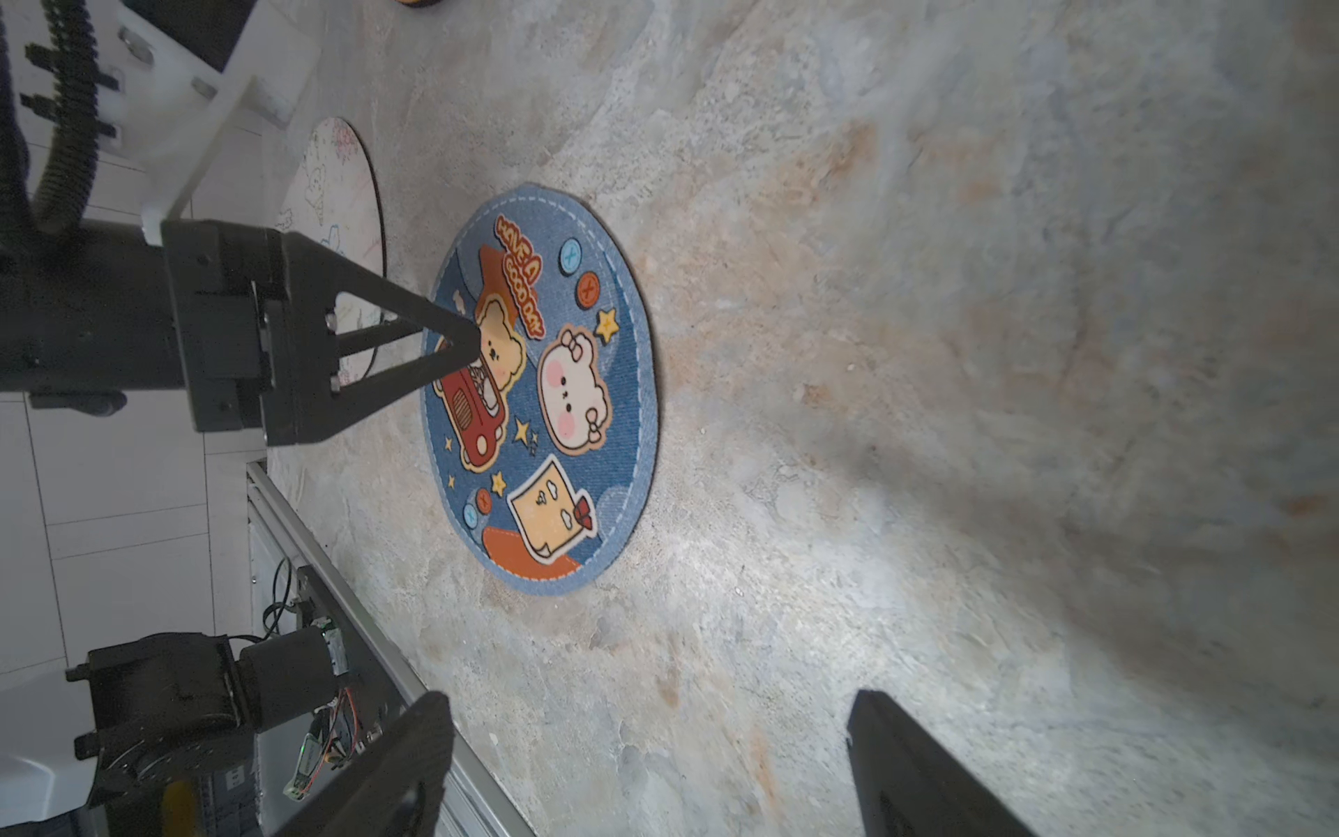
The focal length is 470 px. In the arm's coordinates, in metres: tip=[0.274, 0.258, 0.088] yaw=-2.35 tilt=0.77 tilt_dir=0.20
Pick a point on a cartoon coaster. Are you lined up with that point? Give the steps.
Cartoon coaster: pixel (539, 391)
Where the gripper would land if lowered vertically: (799, 592)
Error right in the picture ~ -0.128 m
Error up in the picture ~ 0.061 m
Picture right, in the arm's axes = (cos(yaw), sin(yaw)) = (cos(-2.35), sin(-2.35)) = (-0.703, -0.711)
Picture up, in the arm's axes = (-sin(yaw), cos(yaw)) = (0.711, -0.703)
Move = error right * picture right + error up * picture up = -0.128 * (-0.703, -0.711) + 0.061 * (0.711, -0.703) = (0.133, 0.048) m
New position = tip + move = (0.274, 0.258) + (0.133, 0.048) = (0.407, 0.306) m
Length of the move = sqrt(0.133**2 + 0.048**2) = 0.141 m
Lined up (within 0.02 m)? 0.141 >= 0.02, so no
